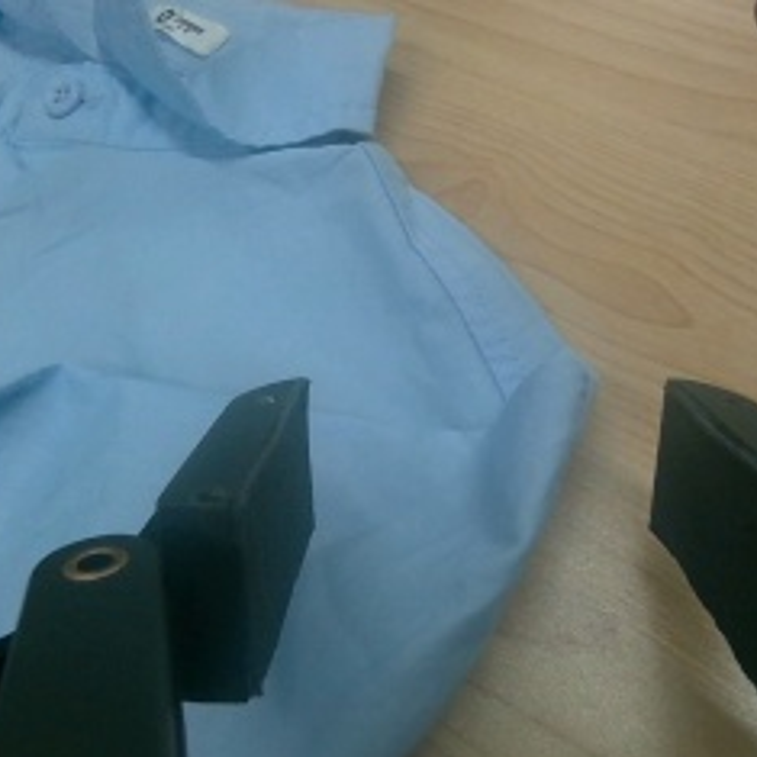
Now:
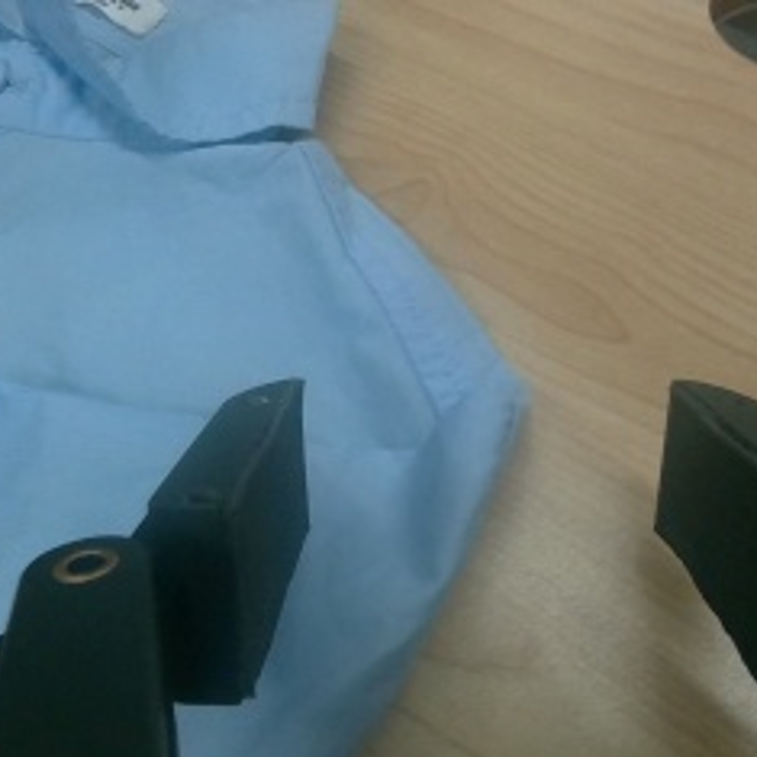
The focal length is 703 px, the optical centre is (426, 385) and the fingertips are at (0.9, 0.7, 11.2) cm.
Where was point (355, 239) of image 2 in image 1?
[419, 233]
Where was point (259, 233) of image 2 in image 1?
[324, 230]
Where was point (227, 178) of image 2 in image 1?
[292, 179]
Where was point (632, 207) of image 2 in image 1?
[689, 200]
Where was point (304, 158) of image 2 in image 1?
[367, 157]
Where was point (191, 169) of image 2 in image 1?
[257, 172]
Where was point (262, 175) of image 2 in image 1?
[326, 175]
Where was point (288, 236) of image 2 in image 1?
[352, 232]
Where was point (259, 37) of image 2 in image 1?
[319, 52]
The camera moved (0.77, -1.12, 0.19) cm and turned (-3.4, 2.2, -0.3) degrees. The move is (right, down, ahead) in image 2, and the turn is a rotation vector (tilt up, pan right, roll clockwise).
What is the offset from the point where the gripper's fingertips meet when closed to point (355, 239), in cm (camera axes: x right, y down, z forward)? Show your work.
In image 1: (419, 233)
Lens distortion: small
With the camera's turn undone = (419, 233) rotated by (3.4, -2.2, 0.3) degrees = (393, 188)
Parallax in y = 188 − 239 = -51 px
Pixels from centre = 188 − 385 = -197 px
Depth = (focal length × move down − pixels from centre × move ahead) / parallax = (703 × (-1.12) − (-197) × 0.19) / (-51) = (-787.36 − (-37.43)) / (-51) = -749.93 / (-51) = 14.7 cm
Right of the camera = (x − centre x) × depth / focal length = (355 − 426) × 14.7 / 703 = -1.5 cm
Down from the camera = (y − centre y) × depth / focal length = (239 − 385) × 14.7 / 703 = -3.1 cm
Offset = (right, down, depth) − fingertips = (-1.5, -3.1, 14.7) − (0.9, 0.7, 11.2) = (-2.4, -3.8, 3.5) cm
Between the fingers? no
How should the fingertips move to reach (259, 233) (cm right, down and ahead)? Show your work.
In image 1: (324, 230)
Lens distortion: small
With the camera's turn undone = (324, 230) rotated by (3.4, -2.2, 0.3) degrees = (295, 184)
Parallax in y = 184 − 233 = -49 px
Pixels from centre = 184 − 385 = -201 px
Depth = (focal length × move down − pixels from centre × move ahead) / parallax = (703 × (-1.12) − (-201) × 0.19) / (-49) = (-787.36 − (-38.19)) / (-49) = -749.17 / (-49) = 15.3 cm
Right of the camera = (x − centre x) × depth / focal length = (259 − 426) × 15.3 / 703 = -3.6 cm
Down from the camera = (y − centre y) × depth / focal length = (233 − 385) × 15.3 / 703 = -3.3 cm
Offset = (right, down, depth) − fingertips = (-3.6, -3.3, 15.3) − (0.9, 0.7, 11.2) = (-4.5, -4.0, 4.1) cm
Between the fingers? no
